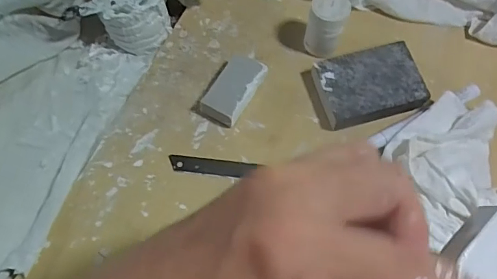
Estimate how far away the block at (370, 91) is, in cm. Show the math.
Edges: (318, 96), (419, 70)
Physical span ≈ 10.4 cm
Span in pixels = sqrt((419 - 318)^2 + (96 - 70)^2) = 104 px
Focal length ≈ 430 px
Distance = focal length * physical span / span in pixels = 430 * 10.4 / 104 = 43.0 cm
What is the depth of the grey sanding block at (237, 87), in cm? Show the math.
Edges: (253, 59), (212, 118)
Physical span ≈ 7.1 cm
Span in pixels = sqrt((253 - 212)^2 + (118 - 59)^2) = 72 px
Distance = focal length * physical span / span in pixels = 430 * 7.1 / 72 = 42.4 cm
